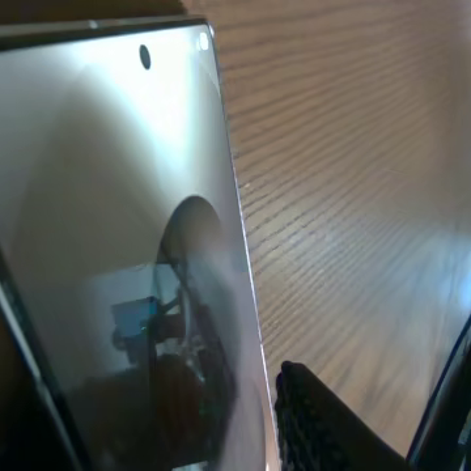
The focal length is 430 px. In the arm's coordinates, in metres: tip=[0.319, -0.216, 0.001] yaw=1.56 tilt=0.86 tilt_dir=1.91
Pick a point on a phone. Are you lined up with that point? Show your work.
Phone: pixel (37, 131)
Going straight down, the gripper lands at: (186, 380)
Gap right in the picture ≈ -0.032 m
Gap up in the picture ≈ 0.054 m
Picture right, in the arm's axes = (cos(yaw), sin(yaw)) = (cos(1.56), sin(1.56)) = (0.011, 1.000)
Picture up, in the arm's axes = (-sin(yaw), cos(yaw)) = (-1.000, 0.011)
Move = gap right * picture right + gap up * picture up = -0.032 * (0.011, 1.000) + 0.054 * (-1.000, 0.011) = (-0.054, -0.031) m
New position = tip + move = (0.319, -0.216) + (-0.054, -0.031) = (0.265, -0.247) m
Distance to move = sqrt((-0.054)^2 + (-0.031)^2) = 0.062 m
Lined up (within 0.02 m)? 0.062 >= 0.02, so no
